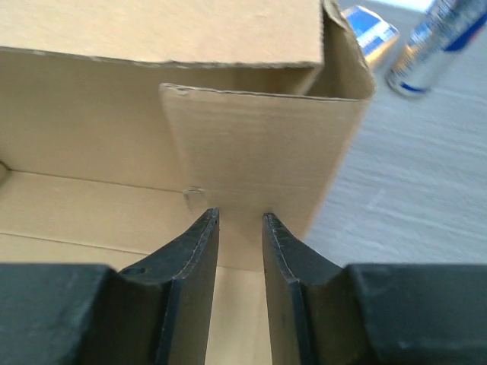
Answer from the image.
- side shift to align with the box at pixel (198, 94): 1.1 cm left
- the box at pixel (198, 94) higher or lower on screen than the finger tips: higher
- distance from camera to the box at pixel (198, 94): 9.3 cm
